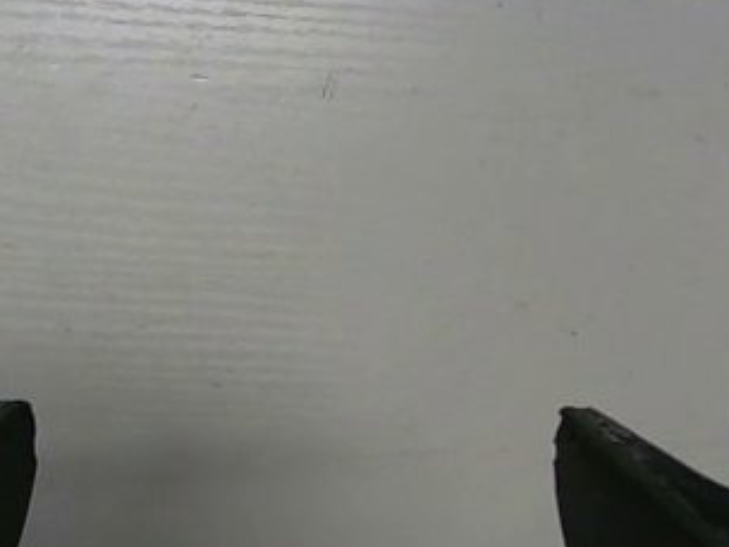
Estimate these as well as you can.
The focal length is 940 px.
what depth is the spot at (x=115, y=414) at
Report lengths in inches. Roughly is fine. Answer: 10 in from the camera.
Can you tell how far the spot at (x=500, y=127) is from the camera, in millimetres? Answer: It's roughly 287 mm from the lens.
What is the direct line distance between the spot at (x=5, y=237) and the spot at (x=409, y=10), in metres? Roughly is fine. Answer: roughly 0.13 m
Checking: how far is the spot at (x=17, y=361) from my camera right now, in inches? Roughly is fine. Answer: Depth: 10 in.
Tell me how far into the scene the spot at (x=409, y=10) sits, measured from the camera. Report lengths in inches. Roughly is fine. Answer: Close to 11 in.
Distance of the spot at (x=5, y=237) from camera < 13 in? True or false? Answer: true
